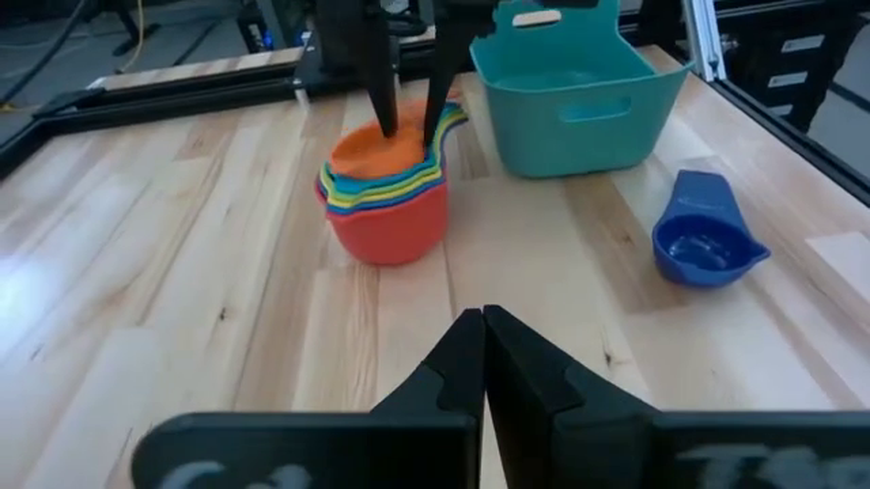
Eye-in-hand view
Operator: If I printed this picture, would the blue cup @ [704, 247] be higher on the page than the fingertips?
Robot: yes
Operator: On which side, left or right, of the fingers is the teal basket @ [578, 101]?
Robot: right
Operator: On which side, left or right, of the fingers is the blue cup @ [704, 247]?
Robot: right
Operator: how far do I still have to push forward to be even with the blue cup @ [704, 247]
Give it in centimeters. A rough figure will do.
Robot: 14 cm
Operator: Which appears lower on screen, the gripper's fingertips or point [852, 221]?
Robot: the gripper's fingertips
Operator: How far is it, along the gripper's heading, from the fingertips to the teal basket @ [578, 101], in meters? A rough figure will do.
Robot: 0.20 m
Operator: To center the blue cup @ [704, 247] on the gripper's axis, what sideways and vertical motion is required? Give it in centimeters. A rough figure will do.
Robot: right: 14 cm, down: 3 cm
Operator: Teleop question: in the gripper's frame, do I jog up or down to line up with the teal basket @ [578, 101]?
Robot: up
